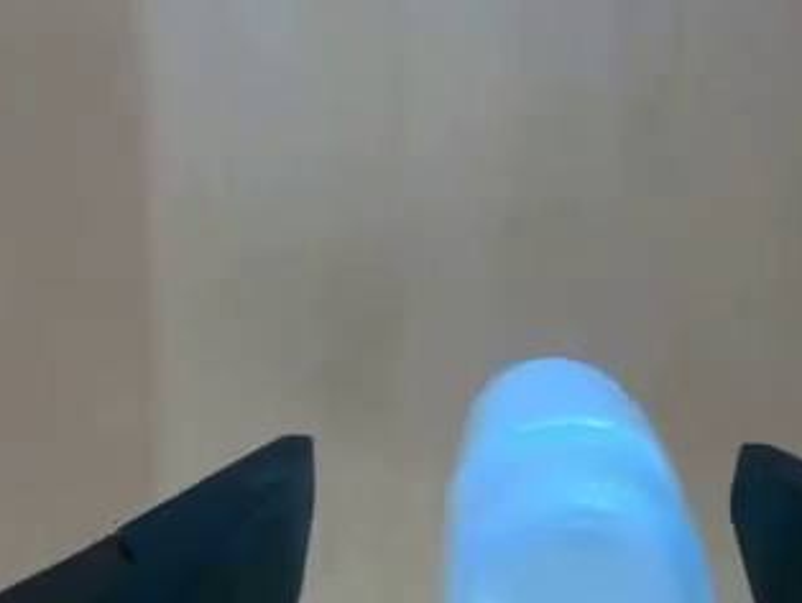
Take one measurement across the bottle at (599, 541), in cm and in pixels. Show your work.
Real span: about 2.9 cm
Edge pixels: (450, 541), (703, 541)
Apparent span = 703 - 450 = 253 px
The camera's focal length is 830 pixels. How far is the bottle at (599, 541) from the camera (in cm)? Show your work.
Depth = focal length * real span / apparent span = 830 * 2.9 / 253 = 9.5 cm
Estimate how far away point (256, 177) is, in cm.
14.9
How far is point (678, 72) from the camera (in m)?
0.14
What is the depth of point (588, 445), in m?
0.10
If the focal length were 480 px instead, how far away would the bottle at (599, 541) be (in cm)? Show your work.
Depth = focal length * real span / apparent span = 480 * 2.9 / 253 = 5.5 cm
